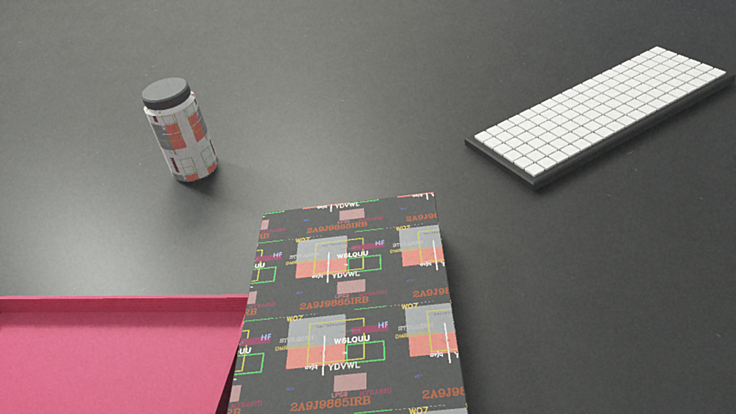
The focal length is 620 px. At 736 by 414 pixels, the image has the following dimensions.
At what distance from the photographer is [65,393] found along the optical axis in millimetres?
602

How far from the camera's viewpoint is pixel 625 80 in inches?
33.86

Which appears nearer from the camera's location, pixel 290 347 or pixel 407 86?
pixel 290 347

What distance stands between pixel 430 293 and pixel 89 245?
46.0cm

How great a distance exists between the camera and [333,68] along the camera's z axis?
105.1 centimetres

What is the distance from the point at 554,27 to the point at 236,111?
1.800 ft

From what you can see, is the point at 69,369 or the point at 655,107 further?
the point at 655,107

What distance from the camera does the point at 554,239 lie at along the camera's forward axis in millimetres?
669

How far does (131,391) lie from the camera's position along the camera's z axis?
1.945 ft

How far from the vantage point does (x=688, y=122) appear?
793 mm

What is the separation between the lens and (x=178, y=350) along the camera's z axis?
0.623 m

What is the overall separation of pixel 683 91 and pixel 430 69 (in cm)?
37.1

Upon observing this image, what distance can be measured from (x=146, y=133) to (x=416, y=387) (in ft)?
2.196

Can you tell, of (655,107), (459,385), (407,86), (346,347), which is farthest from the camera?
(407,86)

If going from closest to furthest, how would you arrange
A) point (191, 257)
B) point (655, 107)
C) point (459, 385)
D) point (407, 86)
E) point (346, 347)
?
point (459, 385)
point (346, 347)
point (191, 257)
point (655, 107)
point (407, 86)

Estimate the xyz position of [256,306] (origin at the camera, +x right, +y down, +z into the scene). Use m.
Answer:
(-0.105, 0.094, 0.584)

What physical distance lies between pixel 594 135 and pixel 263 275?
1.462 feet

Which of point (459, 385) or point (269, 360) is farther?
point (269, 360)

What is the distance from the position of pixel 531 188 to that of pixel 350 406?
1.199ft

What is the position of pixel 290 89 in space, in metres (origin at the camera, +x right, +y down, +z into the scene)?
(-0.127, -0.191, 1.016)

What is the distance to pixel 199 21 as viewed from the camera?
1305 mm

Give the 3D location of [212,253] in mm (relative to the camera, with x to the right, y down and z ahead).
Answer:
(-184, 55, 733)

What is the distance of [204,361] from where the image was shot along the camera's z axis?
0.607m
